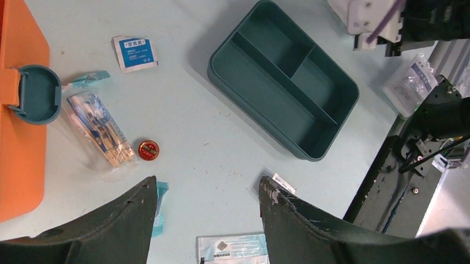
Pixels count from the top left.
<question>Which is the smaller physical object here, the small red round cap at (x=149, y=149) or the blue-and-white sachet?</question>
<answer>The small red round cap</answer>
<question>Imagine someone sliding the small red round cap at (x=149, y=149) over to the printed packet at (x=233, y=257). Right or left, in the image?</question>
<answer>Right</answer>
<question>Which side of the image would the blue-and-white sachet move toward on its way to the printed packet at (x=233, y=257), the left or the right?</question>
<answer>Right</answer>
<question>Across the image, toward the cotton-swab packet at (x=97, y=129), which way does the printed packet at (x=233, y=257) need to go? Left or right?</question>
<answer>Left</answer>
<question>The blue-and-white sachet is the goal: which vertical direction on screen gets the printed packet at (x=233, y=257) there?</question>
<answer>Up</answer>
<question>Which vertical direction in the frame gets the cotton-swab packet at (x=97, y=129) over to the blue-and-white sachet?</question>
<answer>Up</answer>
<question>If the printed packet at (x=233, y=257) were slid to the small red round cap at (x=149, y=149), which way would it move in the image, down or up?</question>
<answer>Up</answer>
